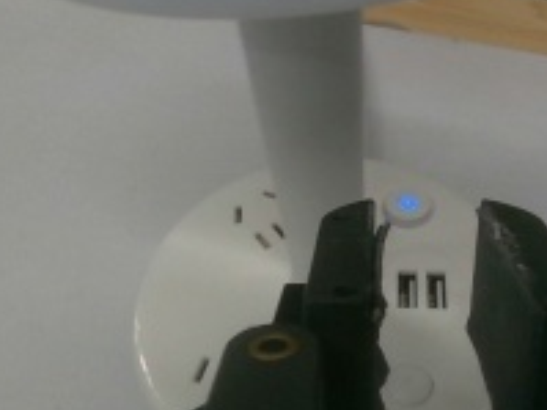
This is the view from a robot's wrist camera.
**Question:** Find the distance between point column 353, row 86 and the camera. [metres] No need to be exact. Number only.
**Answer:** 0.12

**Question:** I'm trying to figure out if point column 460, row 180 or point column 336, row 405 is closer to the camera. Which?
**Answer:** point column 336, row 405

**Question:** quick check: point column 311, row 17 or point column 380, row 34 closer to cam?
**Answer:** point column 311, row 17

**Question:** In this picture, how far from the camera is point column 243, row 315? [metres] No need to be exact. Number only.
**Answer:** 0.17

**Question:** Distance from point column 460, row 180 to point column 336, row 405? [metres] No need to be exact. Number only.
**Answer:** 0.18

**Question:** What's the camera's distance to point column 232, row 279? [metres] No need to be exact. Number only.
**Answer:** 0.18

